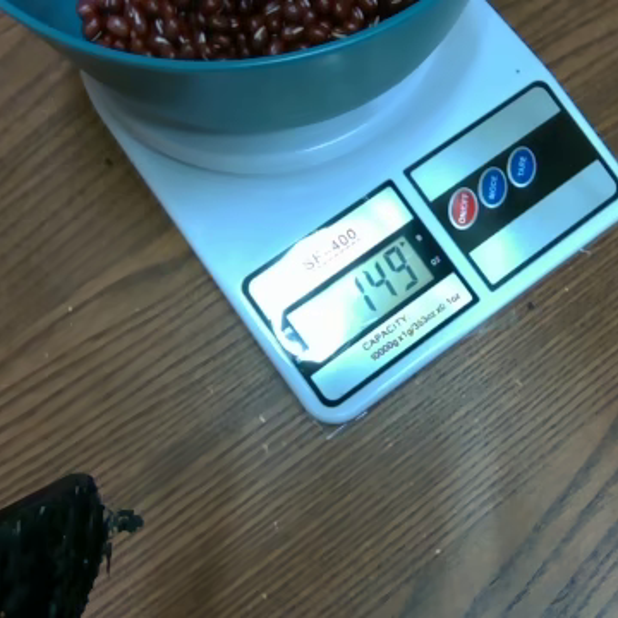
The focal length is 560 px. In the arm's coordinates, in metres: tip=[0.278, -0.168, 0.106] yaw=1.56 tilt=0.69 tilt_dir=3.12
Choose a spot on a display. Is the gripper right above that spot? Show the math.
Display: at (390, 275)
Going straight down, the gripper lands at: (373, 474)
Error right in the image: about 0.005 m
Error up in the image: about 0.070 m
Image right, in the arm's axes = (cos(yaw), sin(yaw)) = (cos(1.56), sin(1.56)) = (0.011, 1.000)
Image up, in the arm's axes = (-sin(yaw), cos(yaw)) = (-1.000, 0.011)
Move = error right * image right + error up * image up = 0.005 * (0.011, 1.000) + 0.070 * (-1.000, 0.011) = (-0.070, 0.006) m
New position = tip + move = (0.278, -0.168) + (-0.070, 0.006) = (0.208, -0.162) m
Distance to move = sqrt((-0.070)^2 + 0.006^2) = 0.070 m
Lined up (within 0.02 m)? 0.070 >= 0.02, so no
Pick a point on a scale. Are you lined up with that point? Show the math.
Scale: at (375, 222)
Going straight down, the gripper lands at: (373, 474)
Error right in the image: about 0.000 m
Error up in the image: about 0.090 m
Image right, in the arm's axes = (cos(yaw), sin(yaw)) = (cos(1.56), sin(1.56)) = (0.011, 1.000)
Image up, in the arm's axes = (-sin(yaw), cos(yaw)) = (-1.000, 0.011)
Move = error right * image right + error up * image up = 0.000 * (0.011, 1.000) + 0.090 * (-1.000, 0.011) = (-0.090, 0.001) m
New position = tip + move = (0.278, -0.168) + (-0.090, 0.001) = (0.188, -0.167) m
Distance to move = sqrt((-0.090)^2 + 0.001^2) = 0.090 m
Lined up (within 0.02 m)? 0.090 >= 0.02, so no
